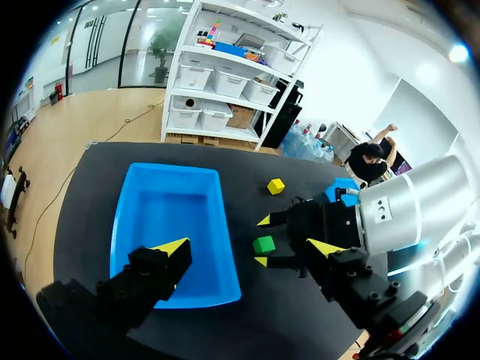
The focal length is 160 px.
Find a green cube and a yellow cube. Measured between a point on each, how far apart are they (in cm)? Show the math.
Green cube: pixel (264, 245), depth ≈ 28.1 cm
Yellow cube: pixel (275, 187), depth ≈ 41.0 cm
Difference in the image plane ≈ 11.6 cm
Depth difference = 41.0 - 28.1 = 12.9 cm
Distance = sqrt(difference in the image plane^2 + depth difference^2) = sqrt(11.6^2 + 12.9^2) = 17.3 cm
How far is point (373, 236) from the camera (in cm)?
13.2
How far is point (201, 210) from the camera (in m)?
0.31
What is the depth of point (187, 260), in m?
0.10
